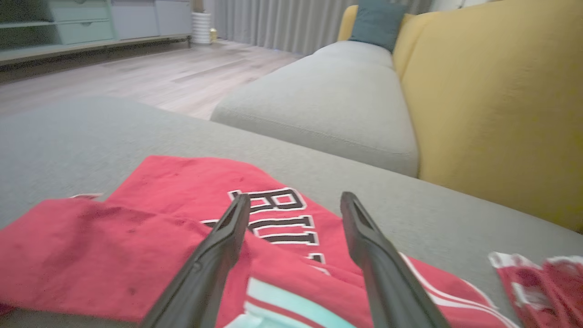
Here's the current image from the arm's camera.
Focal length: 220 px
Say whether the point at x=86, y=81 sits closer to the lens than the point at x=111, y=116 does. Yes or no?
No.
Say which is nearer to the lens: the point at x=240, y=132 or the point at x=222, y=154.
The point at x=222, y=154.
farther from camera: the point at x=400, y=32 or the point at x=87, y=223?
The point at x=400, y=32.
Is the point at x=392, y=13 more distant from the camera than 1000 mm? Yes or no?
Yes.
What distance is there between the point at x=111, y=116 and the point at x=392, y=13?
Approx. 2613 mm.
